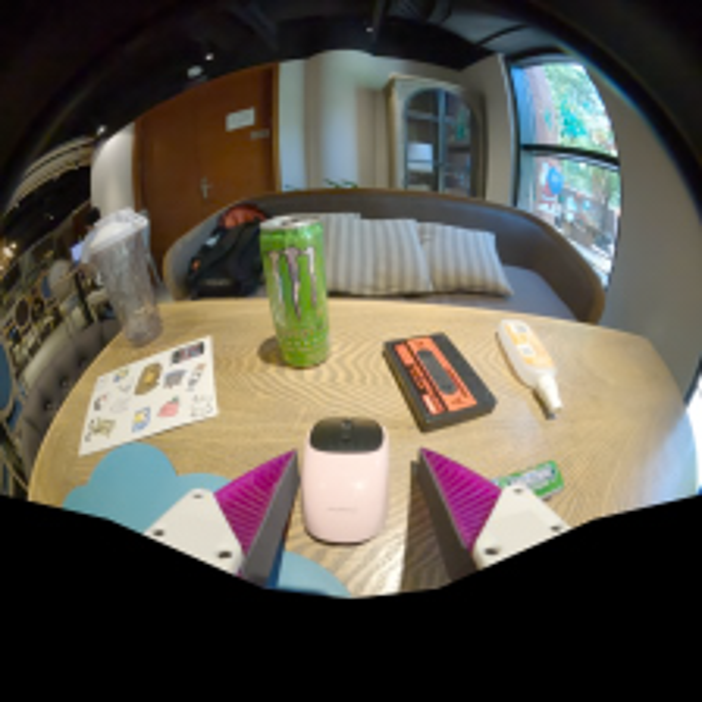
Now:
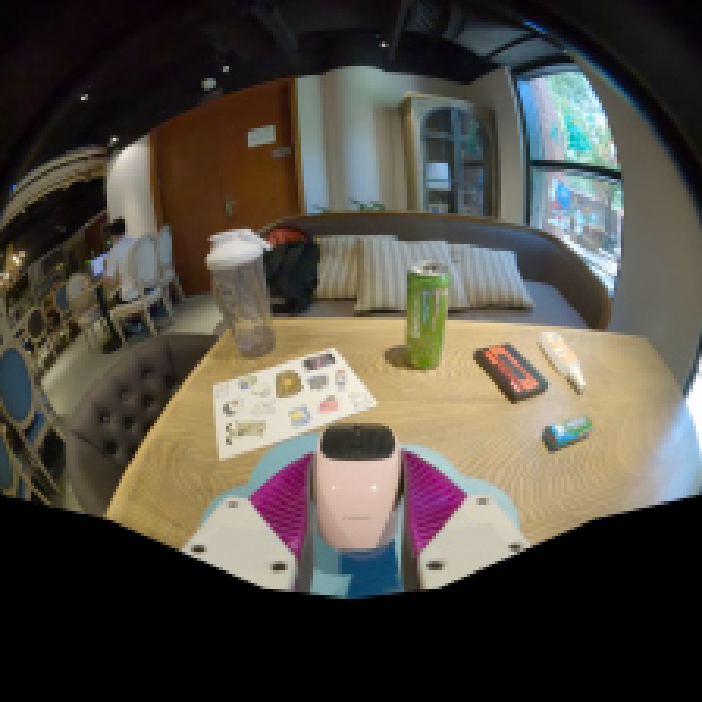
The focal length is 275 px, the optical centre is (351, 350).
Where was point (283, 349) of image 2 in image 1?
[166, 337]
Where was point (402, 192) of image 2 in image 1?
[383, 174]
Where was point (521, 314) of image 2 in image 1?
[495, 301]
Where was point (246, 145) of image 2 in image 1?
[224, 128]
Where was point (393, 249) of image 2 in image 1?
[352, 226]
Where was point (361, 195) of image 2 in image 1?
[338, 176]
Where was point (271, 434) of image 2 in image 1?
[115, 435]
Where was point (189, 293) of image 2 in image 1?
hidden
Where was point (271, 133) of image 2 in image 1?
[250, 115]
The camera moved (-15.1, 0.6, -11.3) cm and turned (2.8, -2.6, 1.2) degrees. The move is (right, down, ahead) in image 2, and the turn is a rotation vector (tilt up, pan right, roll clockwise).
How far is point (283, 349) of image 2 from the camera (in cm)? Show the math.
In image 1: (166, 337)
Lens distortion: too large to triangulate
Depth ≈ 47.7 cm
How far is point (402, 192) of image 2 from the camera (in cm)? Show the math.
In image 1: (383, 174)
Lens distortion: too large to triangulate
Depth ≈ 243.4 cm
